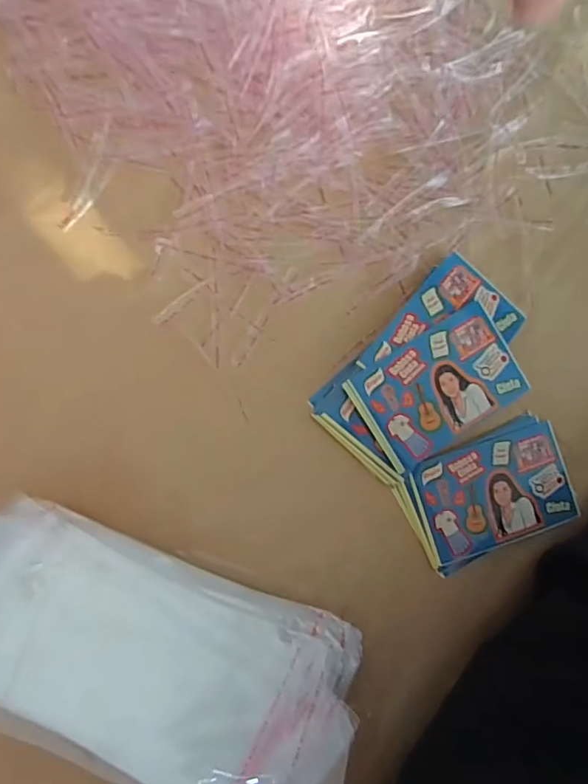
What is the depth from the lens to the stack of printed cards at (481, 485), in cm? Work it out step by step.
Edge pixels: (418, 525), (564, 461)
Real size across the line of sight ≈ 9.3 cm
Size in the image = sqrt((564 - 418)^2 + (525 - 461)^2) = 159 px
Focal length ≈ 510 px
Depth = focal length * real size / size in the image = 510 * 9.3 / 159 = 29.8 cm
